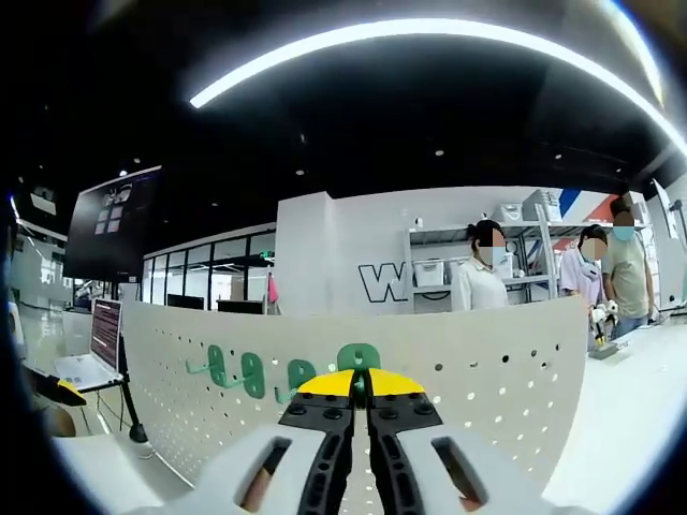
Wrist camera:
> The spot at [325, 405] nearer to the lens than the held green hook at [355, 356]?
Yes
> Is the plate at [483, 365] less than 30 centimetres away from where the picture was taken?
Yes
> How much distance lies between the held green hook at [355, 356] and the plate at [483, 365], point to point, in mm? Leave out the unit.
93
